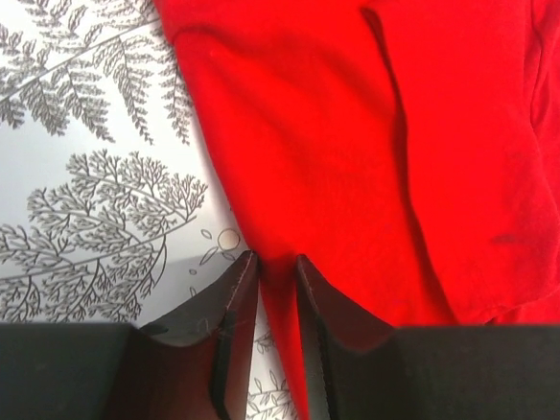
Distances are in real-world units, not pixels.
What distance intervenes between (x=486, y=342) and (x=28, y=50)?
0.443ft

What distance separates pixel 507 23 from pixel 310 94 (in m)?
0.12

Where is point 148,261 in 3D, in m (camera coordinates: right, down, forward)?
(-0.047, 0.018, 0.133)

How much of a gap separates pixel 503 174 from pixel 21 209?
213 mm

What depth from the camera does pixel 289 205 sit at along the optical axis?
151 mm

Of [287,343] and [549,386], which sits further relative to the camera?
[287,343]

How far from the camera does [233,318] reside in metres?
0.08

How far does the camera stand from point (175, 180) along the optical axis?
135mm

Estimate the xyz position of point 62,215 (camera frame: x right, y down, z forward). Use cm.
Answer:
(-6.9, 0.2, 11.9)

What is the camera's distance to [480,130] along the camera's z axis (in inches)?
7.40

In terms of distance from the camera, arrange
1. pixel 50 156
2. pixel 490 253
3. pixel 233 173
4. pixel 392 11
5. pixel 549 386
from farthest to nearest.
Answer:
pixel 490 253 → pixel 392 11 → pixel 233 173 → pixel 50 156 → pixel 549 386

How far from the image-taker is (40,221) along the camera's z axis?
0.12 metres

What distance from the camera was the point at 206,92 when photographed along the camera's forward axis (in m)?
0.13

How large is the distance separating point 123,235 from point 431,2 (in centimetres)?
16.6

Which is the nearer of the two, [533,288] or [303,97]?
[303,97]

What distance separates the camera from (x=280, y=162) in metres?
0.15

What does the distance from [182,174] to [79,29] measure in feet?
0.18

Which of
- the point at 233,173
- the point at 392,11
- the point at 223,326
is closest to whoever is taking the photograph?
the point at 223,326

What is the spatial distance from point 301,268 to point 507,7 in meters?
0.18

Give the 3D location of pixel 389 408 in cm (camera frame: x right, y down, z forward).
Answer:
(0.9, 1.7, 3.2)

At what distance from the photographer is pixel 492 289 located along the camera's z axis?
0.19 metres

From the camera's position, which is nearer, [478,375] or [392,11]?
[478,375]

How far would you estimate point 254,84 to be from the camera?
138 millimetres
